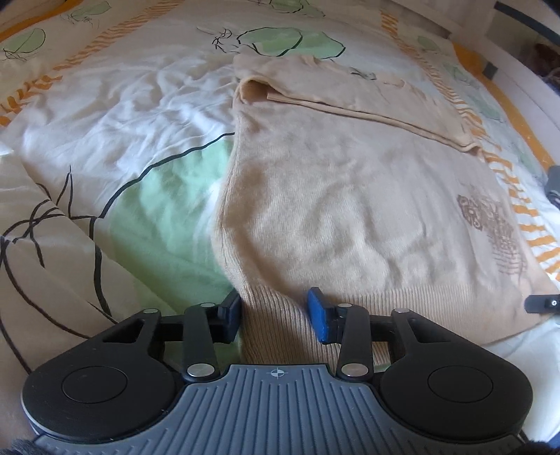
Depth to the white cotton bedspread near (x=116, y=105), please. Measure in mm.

It's roughly 224mm from the lens.

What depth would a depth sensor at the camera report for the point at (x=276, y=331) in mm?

Looks like 120mm.

